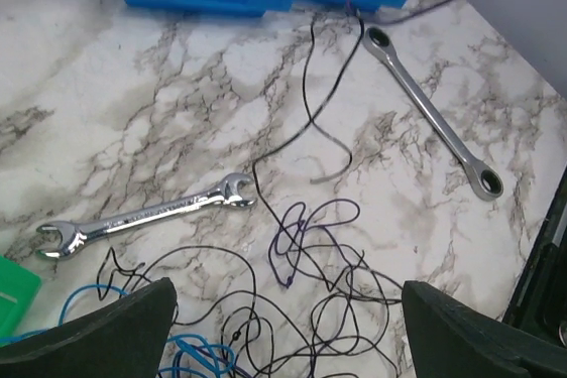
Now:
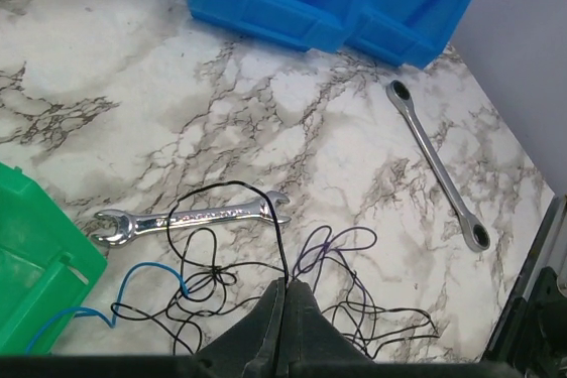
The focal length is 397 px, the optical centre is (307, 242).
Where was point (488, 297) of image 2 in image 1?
[508, 249]
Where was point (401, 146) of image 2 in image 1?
[385, 99]
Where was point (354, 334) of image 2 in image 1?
[345, 309]
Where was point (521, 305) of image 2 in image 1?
[551, 252]
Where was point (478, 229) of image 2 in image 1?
[488, 175]
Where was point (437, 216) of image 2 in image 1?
[436, 168]
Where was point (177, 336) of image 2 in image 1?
hidden
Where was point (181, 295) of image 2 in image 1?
hidden
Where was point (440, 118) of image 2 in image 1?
[432, 59]
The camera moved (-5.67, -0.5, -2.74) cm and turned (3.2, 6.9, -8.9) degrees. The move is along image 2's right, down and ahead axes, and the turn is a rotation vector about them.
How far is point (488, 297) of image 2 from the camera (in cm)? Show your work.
In image 1: (508, 249)
Lens distortion: small
Without the rotation = (508, 249) rotated by (-3.2, -6.9, 8.9) degrees = (447, 296)
Shift in x = 447 - 488 = -41 px
Pixels from centre = 447 - 307 = 140 px
Depth = (focal length * move right - pixels from centre * move ahead) / shift = (397 * (-5.67) - 140 * (-2.74)) / (-41) = (-2250.99 - (-383.6)) / (-41) = -1867.39 / (-41) = 45.5 cm
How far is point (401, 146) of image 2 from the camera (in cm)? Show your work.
In image 1: (385, 99)
Lens distortion: small
Without the rotation = (385, 99) rotated by (-3.2, -6.9, 8.9) degrees = (354, 136)
Shift in x = 354 - 401 = -47 px
Pixels from centre = 354 - 307 = 47 px
Depth = (focal length * move right - pixels from centre * move ahead) / shift = (397 * (-5.67) - 47 * (-2.74)) / (-47) = (-2250.99 - (-128.78)) / (-47) = -2122.21 / (-47) = 45.2 cm
